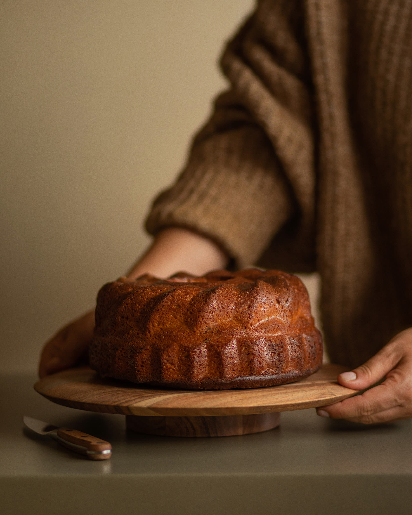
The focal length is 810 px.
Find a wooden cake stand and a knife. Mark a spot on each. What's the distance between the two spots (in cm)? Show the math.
Wooden cake stand: at (191, 403), depth ≈ 74.5 cm
Knife: at (72, 439), depth ≈ 77.8 cm
Offset across the image ≈ 12.2 cm
Depth offset = 77.8 - 74.5 = 3.3 cm
Total distance = sqrt(offset across the image^2 + depth offset^2) = sqrt(12.2^2 + 3.3^2) = 12.6 cm
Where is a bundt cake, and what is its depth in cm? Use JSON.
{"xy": [207, 330], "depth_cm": 80.9}
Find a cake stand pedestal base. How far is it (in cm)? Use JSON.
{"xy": [204, 425], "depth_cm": 82.0}
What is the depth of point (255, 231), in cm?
120.5
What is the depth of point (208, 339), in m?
0.806
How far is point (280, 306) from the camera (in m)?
0.839
